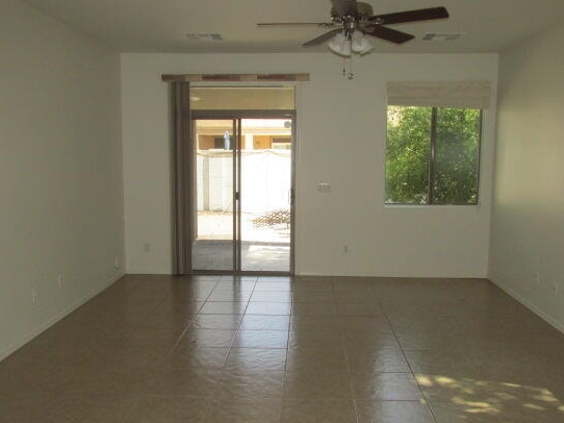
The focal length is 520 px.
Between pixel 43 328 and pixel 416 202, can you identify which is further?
pixel 416 202

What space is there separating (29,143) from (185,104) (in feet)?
7.59

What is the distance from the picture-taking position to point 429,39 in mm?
5126

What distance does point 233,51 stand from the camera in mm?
5841

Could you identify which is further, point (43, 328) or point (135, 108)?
point (135, 108)

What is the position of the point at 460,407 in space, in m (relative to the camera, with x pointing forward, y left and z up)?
(2.93, -1.03, -1.13)

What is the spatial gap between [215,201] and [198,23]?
7.36 ft

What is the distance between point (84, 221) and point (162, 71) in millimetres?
2068

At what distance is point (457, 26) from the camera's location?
4637 mm

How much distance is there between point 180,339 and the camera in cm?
407

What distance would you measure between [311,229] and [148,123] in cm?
230

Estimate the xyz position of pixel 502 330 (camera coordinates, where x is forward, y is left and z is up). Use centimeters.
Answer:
(426, -184, -100)

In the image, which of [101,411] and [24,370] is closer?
[101,411]

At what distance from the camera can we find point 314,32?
4930mm

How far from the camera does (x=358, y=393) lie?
10.3 feet

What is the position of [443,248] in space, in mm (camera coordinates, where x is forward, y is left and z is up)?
(6097, -1926, -440)

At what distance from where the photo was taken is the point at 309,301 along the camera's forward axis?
5141 millimetres

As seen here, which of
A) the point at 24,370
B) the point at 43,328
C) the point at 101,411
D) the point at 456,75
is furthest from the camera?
the point at 456,75

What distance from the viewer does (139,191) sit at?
6240 millimetres

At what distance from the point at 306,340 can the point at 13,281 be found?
7.29 ft

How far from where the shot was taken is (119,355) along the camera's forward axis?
373 centimetres

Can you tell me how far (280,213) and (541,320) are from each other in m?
3.09

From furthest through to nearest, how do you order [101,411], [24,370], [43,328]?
1. [43,328]
2. [24,370]
3. [101,411]
